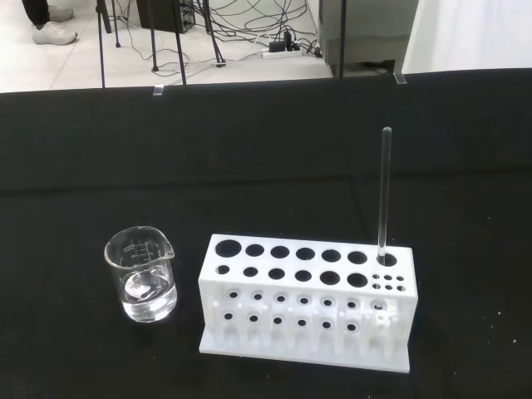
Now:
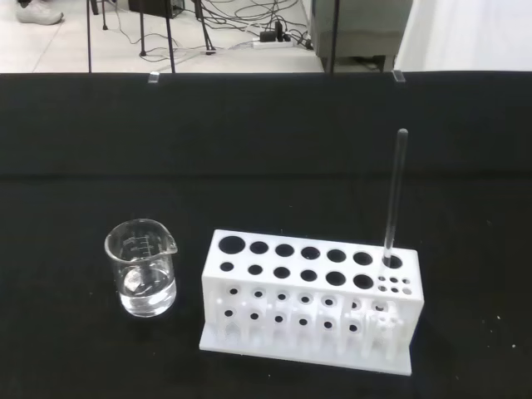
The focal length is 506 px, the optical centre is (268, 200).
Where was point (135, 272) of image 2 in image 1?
[136, 278]
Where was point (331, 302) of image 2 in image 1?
[330, 303]
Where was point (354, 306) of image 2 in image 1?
[352, 305]
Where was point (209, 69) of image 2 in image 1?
[219, 80]
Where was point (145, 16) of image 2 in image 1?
[156, 32]
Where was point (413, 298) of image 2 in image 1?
[407, 294]
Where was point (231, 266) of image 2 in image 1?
[227, 269]
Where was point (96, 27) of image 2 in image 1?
[109, 44]
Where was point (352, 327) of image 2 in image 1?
[350, 326]
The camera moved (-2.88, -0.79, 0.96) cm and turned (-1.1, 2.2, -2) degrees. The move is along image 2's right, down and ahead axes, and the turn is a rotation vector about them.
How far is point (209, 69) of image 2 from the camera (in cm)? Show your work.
Match in image 1: (219, 80)
Lens distortion: small
Without the rotation = (219, 80) rotated by (1.1, -2.2, 2) degrees = (203, 67)
Disparity in x = 203 - 209 = -6 px, too small to triangulate
Depth ~ 282.4 cm
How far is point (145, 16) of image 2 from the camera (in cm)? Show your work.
Match in image 1: (156, 32)
Lens distortion: small
Without the rotation = (156, 32) rotated by (1.1, -2.2, 2) degrees = (141, 15)
Disparity in x = 141 - 145 = -4 px, too small to triangulate
Depth ~ 328.0 cm
